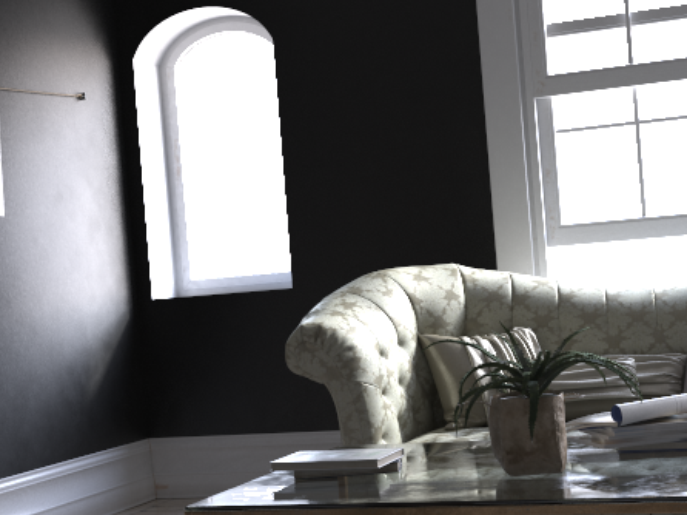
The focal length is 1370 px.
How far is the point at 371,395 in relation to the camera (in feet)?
17.4

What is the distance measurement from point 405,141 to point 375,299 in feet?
4.73

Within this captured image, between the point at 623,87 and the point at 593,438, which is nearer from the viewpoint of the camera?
the point at 593,438

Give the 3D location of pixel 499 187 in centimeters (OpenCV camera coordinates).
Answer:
(76, -34, 663)

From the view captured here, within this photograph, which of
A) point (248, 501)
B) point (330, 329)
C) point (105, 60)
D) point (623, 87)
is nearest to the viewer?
point (248, 501)

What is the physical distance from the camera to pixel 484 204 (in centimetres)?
680

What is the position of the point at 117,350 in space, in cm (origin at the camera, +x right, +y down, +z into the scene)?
(-119, 49, 722)

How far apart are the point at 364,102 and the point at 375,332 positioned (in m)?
1.83

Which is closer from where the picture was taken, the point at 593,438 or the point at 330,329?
the point at 593,438

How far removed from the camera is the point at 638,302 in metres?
5.93

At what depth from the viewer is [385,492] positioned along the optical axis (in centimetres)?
328

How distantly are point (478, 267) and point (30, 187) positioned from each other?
2.22m

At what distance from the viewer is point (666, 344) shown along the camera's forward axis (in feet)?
19.0

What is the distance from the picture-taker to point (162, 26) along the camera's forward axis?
747cm

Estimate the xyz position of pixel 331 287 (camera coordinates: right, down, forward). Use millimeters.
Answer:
(-60, 157, 7076)

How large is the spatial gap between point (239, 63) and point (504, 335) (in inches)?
102

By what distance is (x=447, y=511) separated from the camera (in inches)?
121

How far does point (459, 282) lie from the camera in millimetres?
6059

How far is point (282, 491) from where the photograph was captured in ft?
11.3

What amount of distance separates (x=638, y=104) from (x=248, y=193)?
7.37ft

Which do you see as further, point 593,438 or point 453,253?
point 453,253

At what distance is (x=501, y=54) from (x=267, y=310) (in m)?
1.81

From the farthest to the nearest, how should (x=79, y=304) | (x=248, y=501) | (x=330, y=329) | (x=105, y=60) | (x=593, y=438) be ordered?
1. (x=105, y=60)
2. (x=79, y=304)
3. (x=330, y=329)
4. (x=593, y=438)
5. (x=248, y=501)
